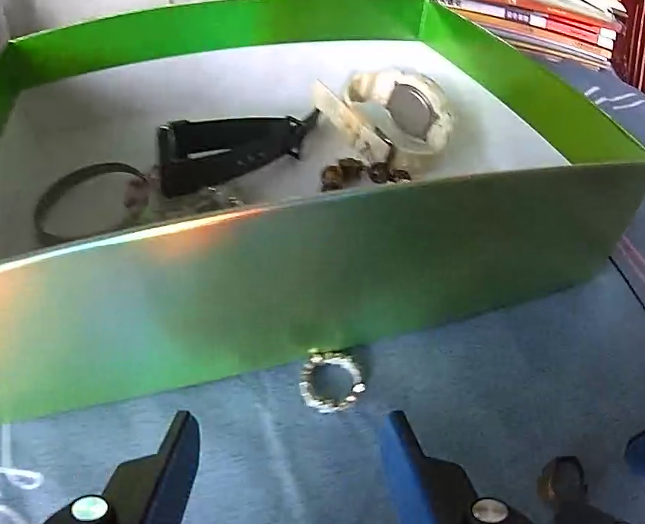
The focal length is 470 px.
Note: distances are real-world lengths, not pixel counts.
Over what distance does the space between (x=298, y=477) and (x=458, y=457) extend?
54 mm

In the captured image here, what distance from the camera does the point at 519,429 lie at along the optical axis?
0.498 ft

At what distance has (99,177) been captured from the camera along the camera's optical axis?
0.22 m

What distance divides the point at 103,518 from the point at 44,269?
5.7 cm

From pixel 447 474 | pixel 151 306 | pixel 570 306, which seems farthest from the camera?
pixel 570 306

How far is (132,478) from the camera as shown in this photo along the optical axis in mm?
81

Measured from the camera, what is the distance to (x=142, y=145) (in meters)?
0.25

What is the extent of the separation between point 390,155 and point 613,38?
0.41 m

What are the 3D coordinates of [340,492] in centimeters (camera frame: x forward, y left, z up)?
(13.3, -0.7, -7.1)

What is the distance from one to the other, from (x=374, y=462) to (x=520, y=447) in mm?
55

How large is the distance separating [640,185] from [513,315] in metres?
0.08

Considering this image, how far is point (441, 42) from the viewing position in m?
0.28

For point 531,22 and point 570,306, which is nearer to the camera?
point 570,306

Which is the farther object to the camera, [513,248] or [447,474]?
[513,248]

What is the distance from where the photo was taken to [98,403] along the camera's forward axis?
0.460 ft

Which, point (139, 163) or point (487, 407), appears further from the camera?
point (139, 163)

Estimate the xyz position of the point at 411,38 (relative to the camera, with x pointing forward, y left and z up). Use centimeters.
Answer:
(30.2, -6.5, 16.0)

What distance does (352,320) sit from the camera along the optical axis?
0.15m

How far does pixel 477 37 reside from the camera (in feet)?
0.82

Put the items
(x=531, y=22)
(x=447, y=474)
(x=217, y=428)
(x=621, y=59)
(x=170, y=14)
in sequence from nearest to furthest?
1. (x=447, y=474)
2. (x=217, y=428)
3. (x=170, y=14)
4. (x=531, y=22)
5. (x=621, y=59)

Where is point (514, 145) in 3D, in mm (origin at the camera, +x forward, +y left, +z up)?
(247, -110, 68)

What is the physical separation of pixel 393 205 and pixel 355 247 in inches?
0.62

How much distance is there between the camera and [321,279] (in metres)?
0.13
